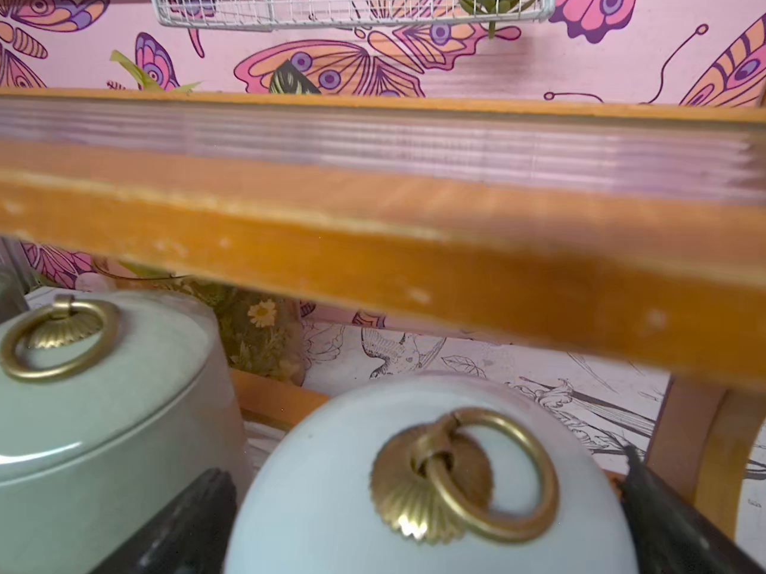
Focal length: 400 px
From the end effector fingertips to the white canister at pixel (323,563) it is 4 centimeters.
